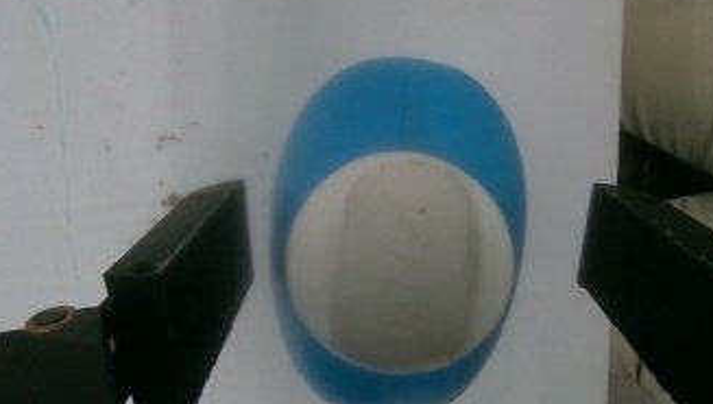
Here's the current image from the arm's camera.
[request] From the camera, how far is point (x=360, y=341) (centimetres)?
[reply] Maybe 6.5 centimetres.
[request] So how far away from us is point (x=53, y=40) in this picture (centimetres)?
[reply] It's about 25.7 centimetres away.
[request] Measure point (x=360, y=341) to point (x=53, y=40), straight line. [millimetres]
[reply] About 274 millimetres.
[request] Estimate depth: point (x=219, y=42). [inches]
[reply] 9.9 inches, roughly.
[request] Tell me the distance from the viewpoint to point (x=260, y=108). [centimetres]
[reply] 25.4 centimetres or so.
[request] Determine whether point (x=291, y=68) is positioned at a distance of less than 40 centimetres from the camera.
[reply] Yes.
